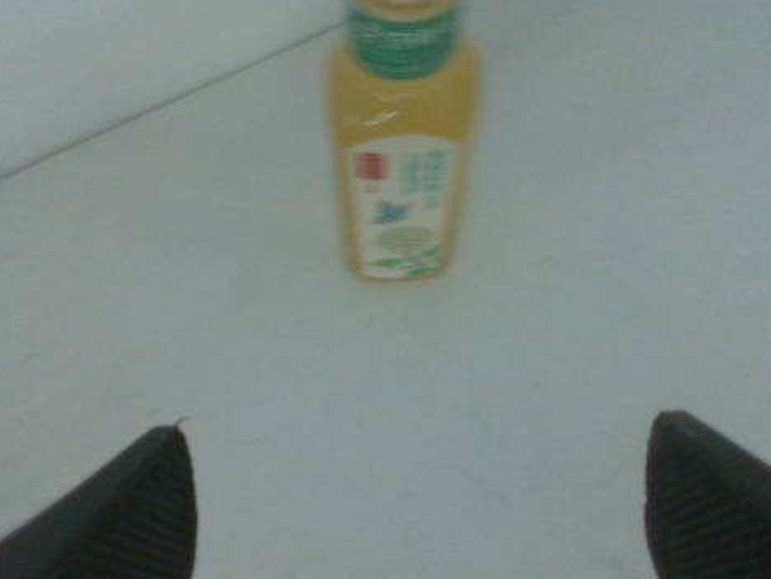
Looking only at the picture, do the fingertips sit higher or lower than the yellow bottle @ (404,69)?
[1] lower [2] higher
1
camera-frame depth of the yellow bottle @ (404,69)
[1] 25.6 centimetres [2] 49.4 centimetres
1
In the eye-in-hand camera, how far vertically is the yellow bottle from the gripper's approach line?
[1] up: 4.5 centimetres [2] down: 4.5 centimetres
1
